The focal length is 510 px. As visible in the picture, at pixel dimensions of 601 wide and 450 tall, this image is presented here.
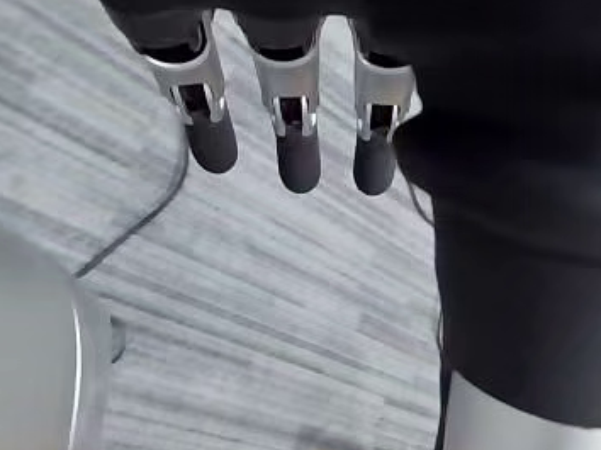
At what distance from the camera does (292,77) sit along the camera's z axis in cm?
15.6

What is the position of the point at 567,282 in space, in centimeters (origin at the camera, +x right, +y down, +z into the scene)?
(3.3, 0.7, 5.8)

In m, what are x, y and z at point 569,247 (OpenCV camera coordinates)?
(0.031, 0.002, 0.054)

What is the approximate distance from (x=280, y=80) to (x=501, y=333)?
11.2 centimetres

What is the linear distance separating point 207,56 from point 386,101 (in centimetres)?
4.8

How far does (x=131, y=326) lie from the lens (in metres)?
0.57

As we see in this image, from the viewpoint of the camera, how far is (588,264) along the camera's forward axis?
2.18 inches

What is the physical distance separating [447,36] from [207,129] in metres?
0.12

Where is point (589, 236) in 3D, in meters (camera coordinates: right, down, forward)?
(0.032, 0.001, 0.053)

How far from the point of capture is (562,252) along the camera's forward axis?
0.06 meters

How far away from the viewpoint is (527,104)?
5.3cm

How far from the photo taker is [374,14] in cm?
6.4

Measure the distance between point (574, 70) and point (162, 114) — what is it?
0.61 metres

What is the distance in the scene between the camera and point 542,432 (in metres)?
0.07

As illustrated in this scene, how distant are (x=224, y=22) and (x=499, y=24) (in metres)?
0.68

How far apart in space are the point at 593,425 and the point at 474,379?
0.059ft

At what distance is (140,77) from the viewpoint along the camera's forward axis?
618mm

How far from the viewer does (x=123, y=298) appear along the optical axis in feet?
1.87
